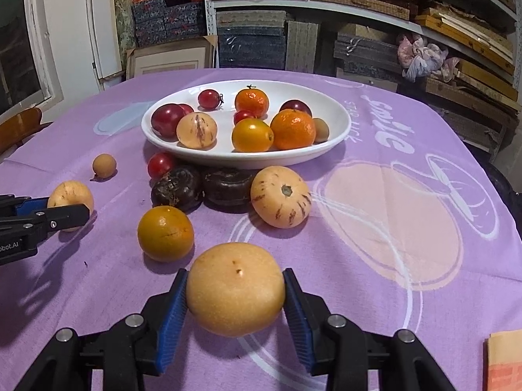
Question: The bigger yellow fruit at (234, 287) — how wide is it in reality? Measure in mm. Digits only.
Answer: 44

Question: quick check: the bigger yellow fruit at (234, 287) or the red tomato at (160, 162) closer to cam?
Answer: bigger yellow fruit

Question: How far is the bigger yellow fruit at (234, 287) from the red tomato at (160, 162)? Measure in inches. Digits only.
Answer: 6.2

